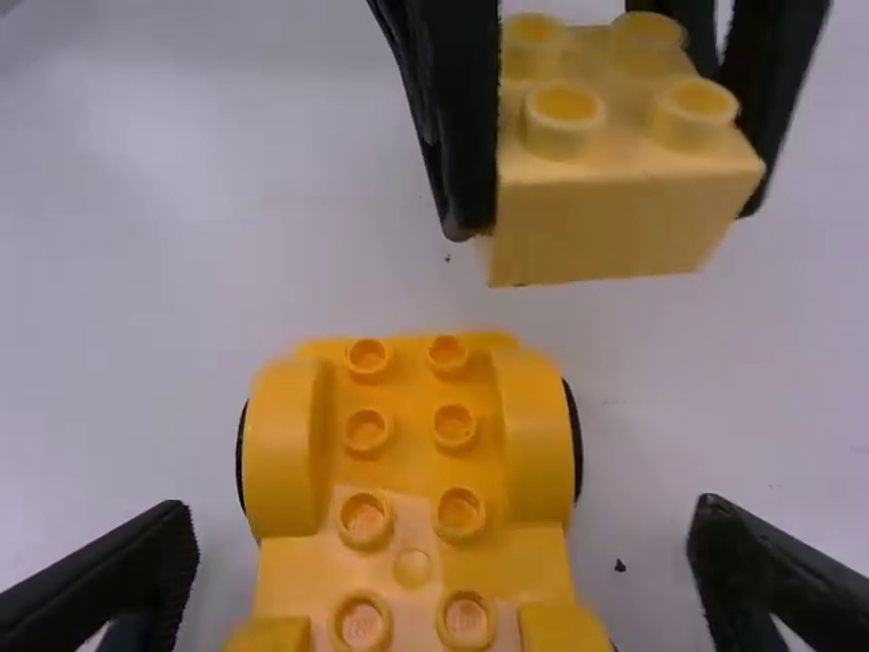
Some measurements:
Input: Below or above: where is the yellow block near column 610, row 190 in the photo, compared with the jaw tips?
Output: The yellow block near column 610, row 190 appears above the jaw tips in the photo.
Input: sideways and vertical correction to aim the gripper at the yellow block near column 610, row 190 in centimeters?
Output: In the wrist camera view, aligning the jaws with the yellow block near column 610, row 190 takes a move of 2 cm to the right and 6 cm up.
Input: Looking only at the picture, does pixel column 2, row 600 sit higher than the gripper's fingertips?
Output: No.
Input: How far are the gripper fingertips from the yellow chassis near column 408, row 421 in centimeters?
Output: The distance from the fingertips to the yellow chassis near column 408, row 421 is 2 cm.
